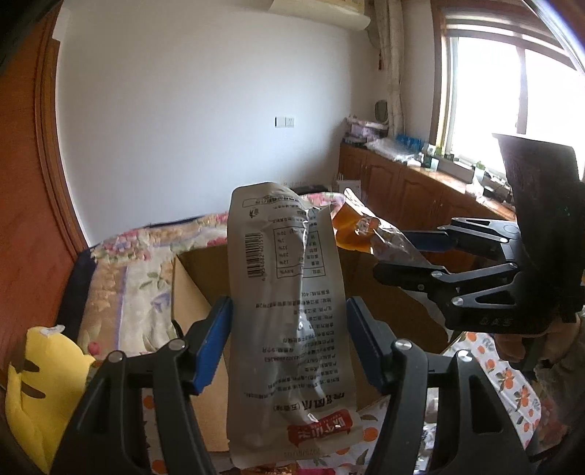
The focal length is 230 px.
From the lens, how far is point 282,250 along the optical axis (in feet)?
0.38

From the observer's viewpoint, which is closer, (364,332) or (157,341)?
(364,332)

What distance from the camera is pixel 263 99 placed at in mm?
1515

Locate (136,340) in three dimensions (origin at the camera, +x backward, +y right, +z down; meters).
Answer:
(-0.479, -0.438, 0.279)

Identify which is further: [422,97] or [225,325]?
[422,97]

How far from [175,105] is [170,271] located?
127.6 centimetres

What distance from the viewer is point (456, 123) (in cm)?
128.9

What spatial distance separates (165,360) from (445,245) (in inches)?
8.05

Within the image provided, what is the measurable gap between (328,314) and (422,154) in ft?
5.98

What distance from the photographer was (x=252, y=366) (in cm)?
9.3

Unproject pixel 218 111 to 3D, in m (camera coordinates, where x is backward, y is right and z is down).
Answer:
(-1.438, -0.547, -0.987)

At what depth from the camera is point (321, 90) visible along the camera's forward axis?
5.365 ft

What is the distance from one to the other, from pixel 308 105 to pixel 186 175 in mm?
1182

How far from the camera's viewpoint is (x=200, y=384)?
2.50 inches

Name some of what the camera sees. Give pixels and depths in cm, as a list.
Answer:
- grey pouch (289, 311): 10.3 cm
- open cardboard box (190, 289): 25.3 cm

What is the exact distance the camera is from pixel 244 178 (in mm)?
1835

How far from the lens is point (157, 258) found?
0.82 meters
